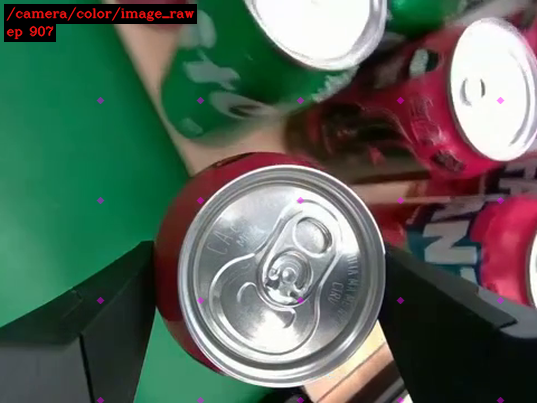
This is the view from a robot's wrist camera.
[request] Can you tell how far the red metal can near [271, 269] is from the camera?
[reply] 3.4in
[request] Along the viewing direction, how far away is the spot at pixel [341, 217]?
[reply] 3.7in
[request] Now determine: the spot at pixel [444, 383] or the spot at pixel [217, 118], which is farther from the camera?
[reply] the spot at pixel [217, 118]
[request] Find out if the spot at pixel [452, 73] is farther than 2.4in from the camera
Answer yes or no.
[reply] yes
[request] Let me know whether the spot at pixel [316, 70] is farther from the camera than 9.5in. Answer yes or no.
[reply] no
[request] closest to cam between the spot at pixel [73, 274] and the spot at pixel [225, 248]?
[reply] the spot at pixel [225, 248]
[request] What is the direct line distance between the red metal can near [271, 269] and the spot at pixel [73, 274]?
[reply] 7.5in
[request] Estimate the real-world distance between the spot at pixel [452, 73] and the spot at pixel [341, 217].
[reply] 3.3in
